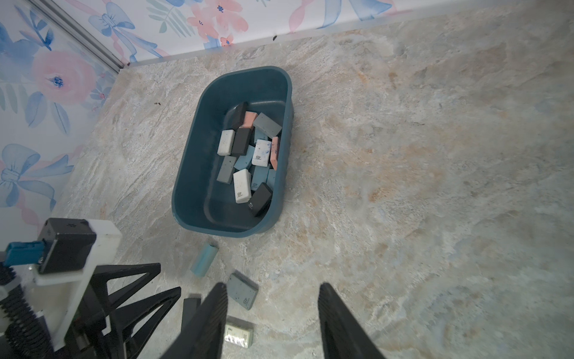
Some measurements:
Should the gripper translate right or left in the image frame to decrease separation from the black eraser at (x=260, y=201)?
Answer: Left.
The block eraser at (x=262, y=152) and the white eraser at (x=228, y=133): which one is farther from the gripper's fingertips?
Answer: The white eraser.
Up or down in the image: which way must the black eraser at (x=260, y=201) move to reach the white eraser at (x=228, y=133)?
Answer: Up.
